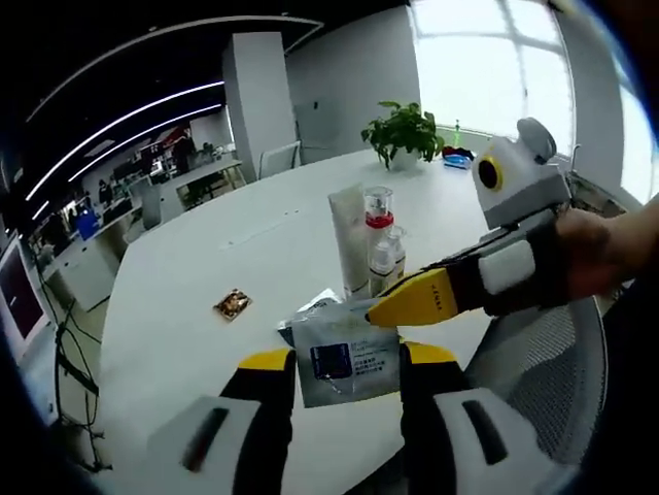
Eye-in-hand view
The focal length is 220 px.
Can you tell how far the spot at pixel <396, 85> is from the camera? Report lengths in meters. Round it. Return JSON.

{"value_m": 1.96}

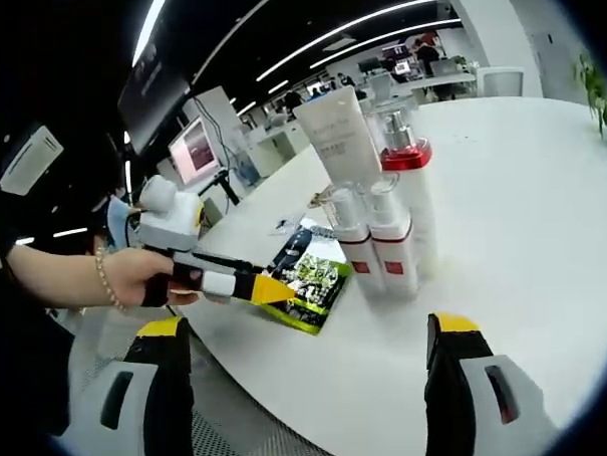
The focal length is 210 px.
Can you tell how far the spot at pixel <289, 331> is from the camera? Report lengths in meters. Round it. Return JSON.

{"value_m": 0.22}

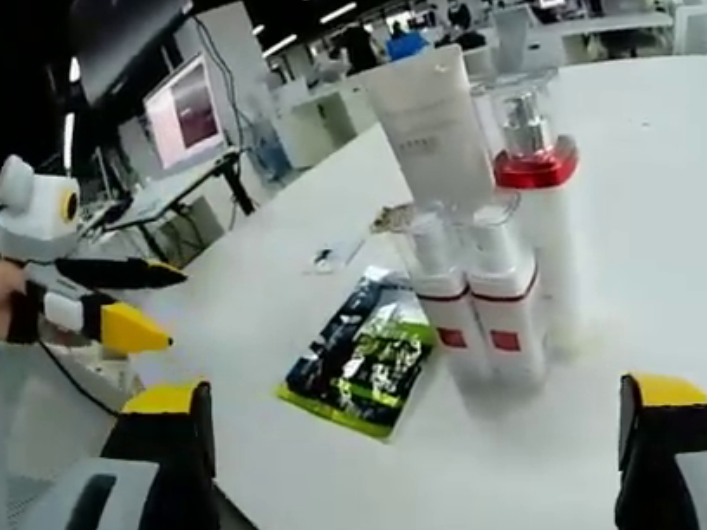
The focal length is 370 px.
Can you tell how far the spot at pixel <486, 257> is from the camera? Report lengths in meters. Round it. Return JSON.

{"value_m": 0.15}

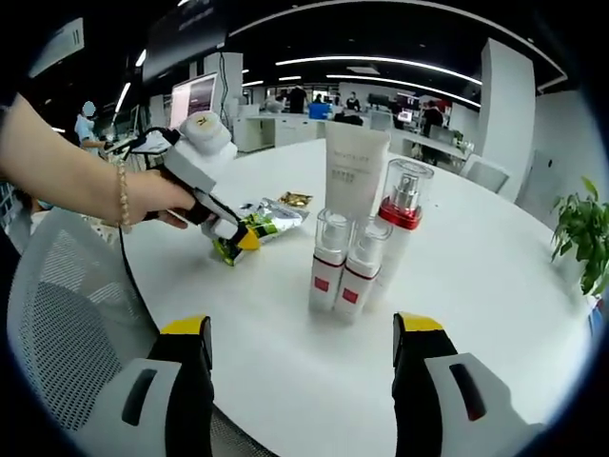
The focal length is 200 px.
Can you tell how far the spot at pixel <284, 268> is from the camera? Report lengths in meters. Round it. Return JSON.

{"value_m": 0.28}

